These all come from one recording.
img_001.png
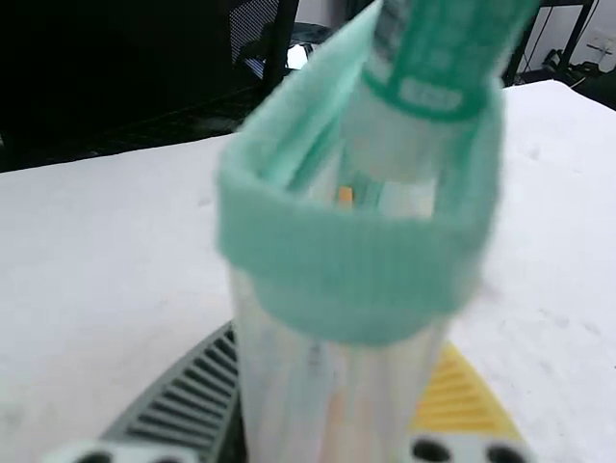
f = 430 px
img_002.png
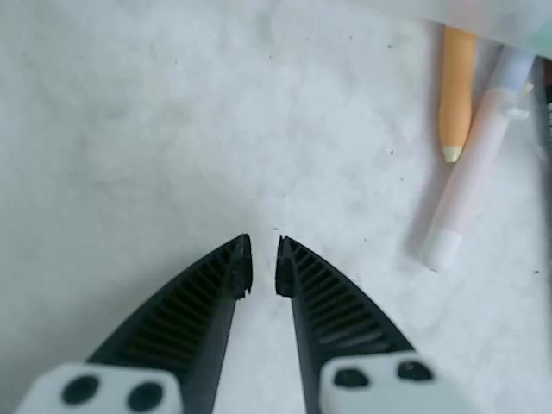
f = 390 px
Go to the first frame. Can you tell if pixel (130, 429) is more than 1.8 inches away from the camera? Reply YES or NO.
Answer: YES
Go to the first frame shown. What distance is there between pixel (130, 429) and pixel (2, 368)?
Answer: ~8.7 inches
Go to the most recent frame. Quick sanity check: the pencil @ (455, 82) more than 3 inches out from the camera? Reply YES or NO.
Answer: YES
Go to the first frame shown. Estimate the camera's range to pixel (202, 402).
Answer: ~3.5 inches
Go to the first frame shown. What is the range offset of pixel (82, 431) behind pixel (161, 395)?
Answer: ~5.2 inches
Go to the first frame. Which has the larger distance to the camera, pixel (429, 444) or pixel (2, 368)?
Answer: pixel (2, 368)
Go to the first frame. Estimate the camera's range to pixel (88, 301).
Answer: ~11.2 inches
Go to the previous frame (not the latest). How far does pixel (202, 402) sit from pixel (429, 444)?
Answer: ~1.8 inches
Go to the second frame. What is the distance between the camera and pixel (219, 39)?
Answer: ~6.6 inches
